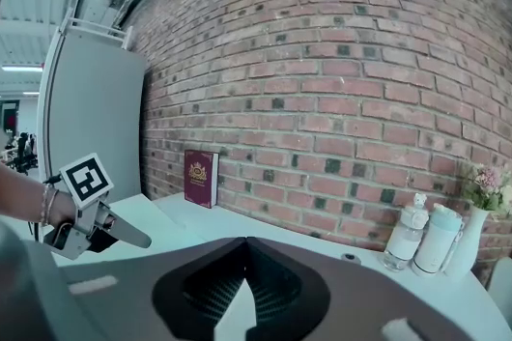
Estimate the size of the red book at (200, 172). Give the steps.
Actual span ≈ 21.4 cm
Edges: (199, 204), (201, 150)
Apparent span = √((201 - 199)² + (204 - 150)²) = 54 px
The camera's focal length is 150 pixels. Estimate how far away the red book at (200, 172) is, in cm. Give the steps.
Depth = focal length × actual span / apparent span = 150 × 21.4 / 54 = 59.4 cm
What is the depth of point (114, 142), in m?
0.619
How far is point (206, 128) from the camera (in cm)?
57.2
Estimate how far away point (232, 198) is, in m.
0.551
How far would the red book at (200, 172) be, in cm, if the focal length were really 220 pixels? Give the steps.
Depth = focal length × actual span / apparent span = 220 × 21.4 / 54 = 87.2 cm
